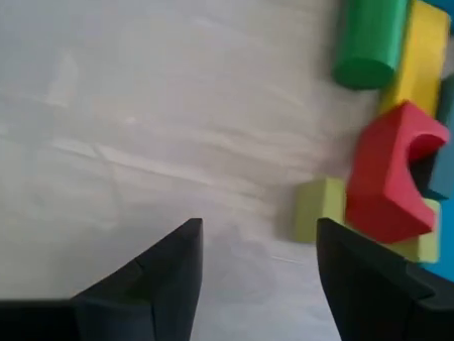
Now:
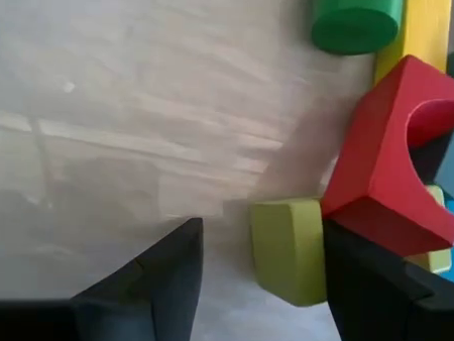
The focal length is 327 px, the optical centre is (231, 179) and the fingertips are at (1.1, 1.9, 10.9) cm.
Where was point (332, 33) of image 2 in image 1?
[349, 74]
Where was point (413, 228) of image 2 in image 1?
[407, 216]
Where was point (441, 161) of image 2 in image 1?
[431, 173]
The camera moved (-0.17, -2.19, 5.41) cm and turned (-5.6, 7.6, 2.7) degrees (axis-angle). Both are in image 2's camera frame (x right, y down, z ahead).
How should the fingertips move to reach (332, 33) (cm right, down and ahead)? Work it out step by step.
Match in image 1: (349, 74)
Lens distortion: small
Without the rotation = (349, 74) rotated by (5.6, -7.6, -2.7) degrees = (300, 38)
Disparity in x = 300 - 332 = -32 px
Pixels from centre = 300 - 231 = 69 px
Depth = (focal length * move right - pixels from centre * move ahead) / disparity = (327 * (-0.17) - 69 * 5.41) / (-32) = (-55.59 - 373.29) / (-32) = -428.88 / (-32) = 13.4 cm
Right of the camera = (x - centre x) * depth / focal length = (332 - 231) * 13.4 / 327 = 4.1 cm
Down from the camera = (y - centre y) * depth / focal length = (33 - 179) * 13.4 / 327 = -6.0 cm
From the fingertips = (right, down, depth) - fingertips = (4.1, -6.0, 13.4) - (1.1, 1.9, 10.9) = (3.0, -7.9, 2.5) cm
Between the fingers? no
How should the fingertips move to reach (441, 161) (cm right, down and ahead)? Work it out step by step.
Match in image 1: (431, 173)
Lens distortion: small
Without the rotation = (431, 173) rotated by (5.6, -7.6, -2.7) degrees = (376, 134)
Disparity in x = 376 - 441 = -65 px
Pixels from centre = 376 - 231 = 145 px
Depth = (focal length * move right - pixels from centre * move ahead) / disparity = (327 * (-0.17) - 145 * 5.41) / (-65) = (-55.59 - 784.45) / (-65) = -840.04 / (-65) = 12.9 cm
Right of the camera = (x - centre x) * depth / focal length = (441 - 231) * 12.9 / 327 = 8.3 cm
Down from the camera = (y - centre y) * depth / focal length = (161 - 179) * 12.9 / 327 = -0.7 cm
From the fingertips = (right, down, depth) - fingertips = (8.3, -0.7, 12.9) - (1.1, 1.9, 10.9) = (7.2, -2.6, 2.0) cm
Between the fingers? no
